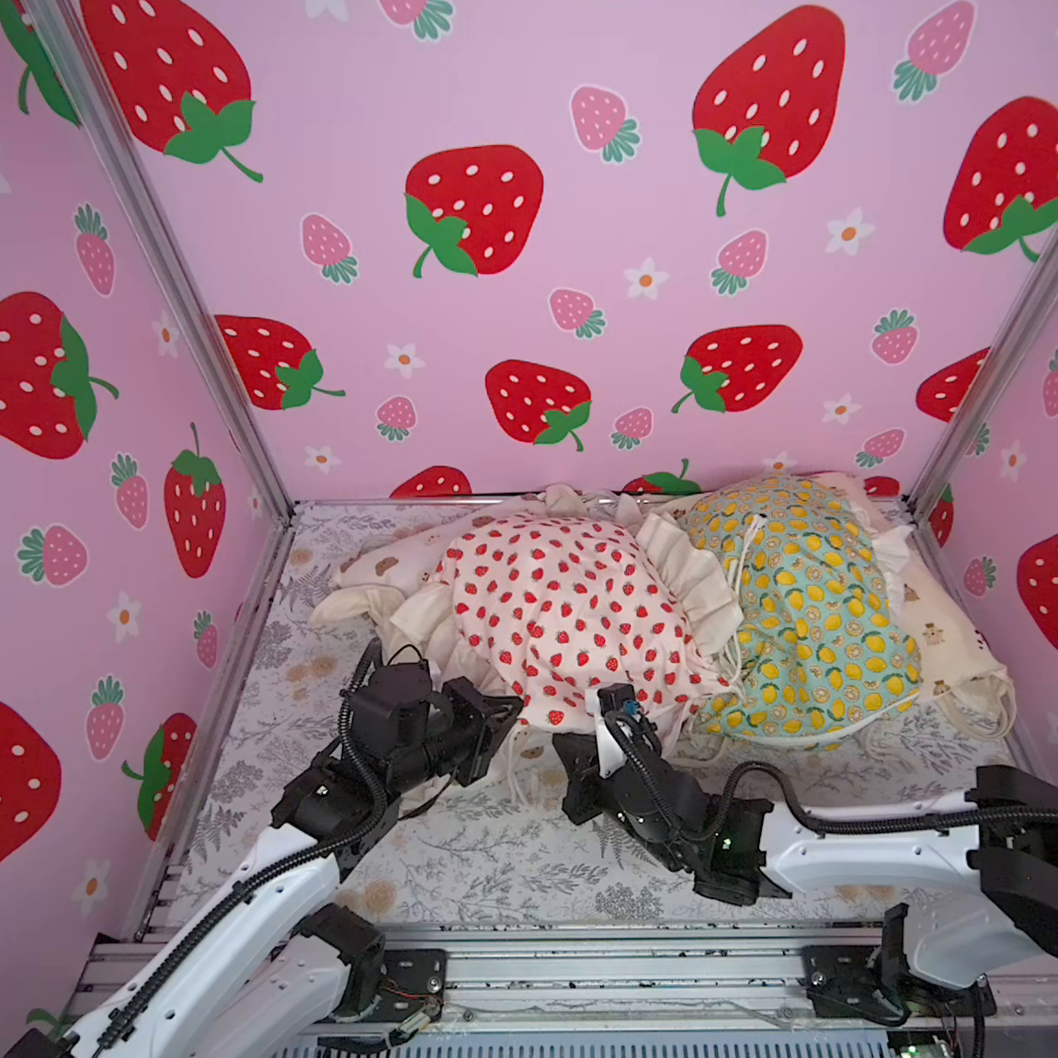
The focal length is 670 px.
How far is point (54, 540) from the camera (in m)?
0.724
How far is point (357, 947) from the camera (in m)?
0.653
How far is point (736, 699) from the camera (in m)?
0.873
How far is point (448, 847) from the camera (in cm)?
85.7
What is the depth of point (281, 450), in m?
1.184
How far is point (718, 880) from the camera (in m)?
0.596
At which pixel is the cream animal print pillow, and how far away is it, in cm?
(961, 670), 93.3 cm
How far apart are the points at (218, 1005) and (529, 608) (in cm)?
50.4
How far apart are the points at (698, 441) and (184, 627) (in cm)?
88.3
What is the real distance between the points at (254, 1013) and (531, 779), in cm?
42.1
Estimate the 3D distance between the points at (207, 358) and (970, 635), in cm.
118.1
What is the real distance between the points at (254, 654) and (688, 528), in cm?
70.5
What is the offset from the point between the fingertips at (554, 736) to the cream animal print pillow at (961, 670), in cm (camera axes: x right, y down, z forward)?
56.2, -5.4, 15.3
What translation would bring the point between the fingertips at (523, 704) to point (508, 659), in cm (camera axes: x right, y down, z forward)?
-1.9, -4.9, 2.5
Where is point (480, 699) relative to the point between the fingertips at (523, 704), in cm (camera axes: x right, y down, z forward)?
-4.5, -1.3, -3.7
